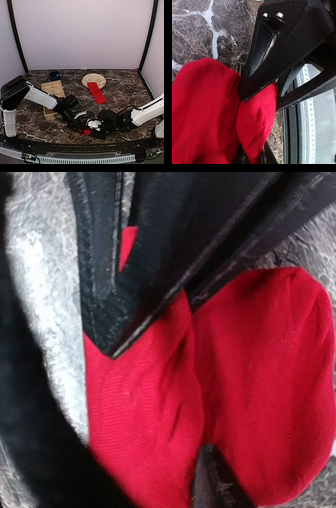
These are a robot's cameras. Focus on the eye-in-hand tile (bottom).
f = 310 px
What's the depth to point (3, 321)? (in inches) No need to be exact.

~4in

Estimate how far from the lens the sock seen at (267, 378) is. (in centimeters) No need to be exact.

~10cm

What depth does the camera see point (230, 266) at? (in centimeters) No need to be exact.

~7cm

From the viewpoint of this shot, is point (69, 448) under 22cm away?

yes

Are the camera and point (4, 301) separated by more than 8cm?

yes

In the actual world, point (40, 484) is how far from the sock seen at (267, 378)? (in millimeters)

~90mm

